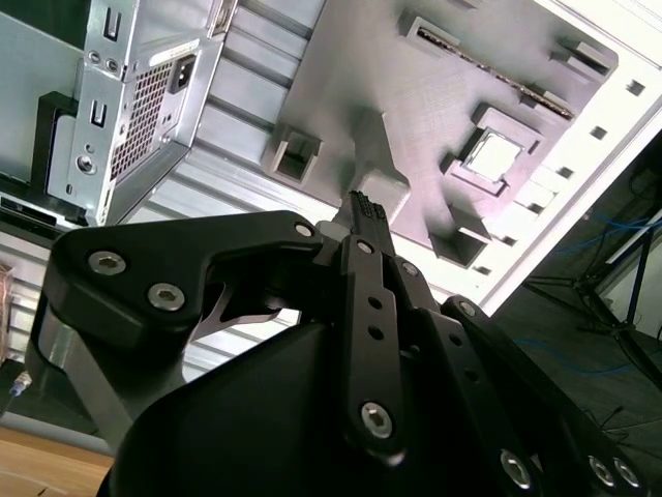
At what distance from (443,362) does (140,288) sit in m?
0.062

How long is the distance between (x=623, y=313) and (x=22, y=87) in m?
1.613

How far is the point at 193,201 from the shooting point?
38.8 cm

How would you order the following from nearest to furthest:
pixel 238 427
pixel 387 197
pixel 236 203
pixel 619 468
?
pixel 238 427 < pixel 619 468 < pixel 387 197 < pixel 236 203

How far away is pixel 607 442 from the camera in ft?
0.287

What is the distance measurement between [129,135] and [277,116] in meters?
0.132

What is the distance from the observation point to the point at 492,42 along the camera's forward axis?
30.2 centimetres

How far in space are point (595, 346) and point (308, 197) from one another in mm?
1677

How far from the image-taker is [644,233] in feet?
3.531

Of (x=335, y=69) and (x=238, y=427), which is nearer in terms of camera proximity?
(x=238, y=427)

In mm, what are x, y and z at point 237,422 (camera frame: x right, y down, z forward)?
(-14, 26, 61)

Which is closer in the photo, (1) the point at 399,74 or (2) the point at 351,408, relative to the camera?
(2) the point at 351,408

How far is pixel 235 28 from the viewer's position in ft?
1.013

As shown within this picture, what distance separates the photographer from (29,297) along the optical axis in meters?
0.461

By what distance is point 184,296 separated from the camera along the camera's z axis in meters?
0.076

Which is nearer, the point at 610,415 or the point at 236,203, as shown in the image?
the point at 236,203

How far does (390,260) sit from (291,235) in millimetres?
36

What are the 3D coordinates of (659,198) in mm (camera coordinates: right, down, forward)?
(1003, -146, 1232)

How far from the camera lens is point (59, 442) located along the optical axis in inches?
34.34

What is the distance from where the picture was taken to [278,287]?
11.6 centimetres

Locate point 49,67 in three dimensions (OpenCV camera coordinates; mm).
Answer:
(-123, -78, 178)

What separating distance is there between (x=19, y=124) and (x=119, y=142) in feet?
0.168

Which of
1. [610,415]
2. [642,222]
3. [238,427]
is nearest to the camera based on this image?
[238,427]
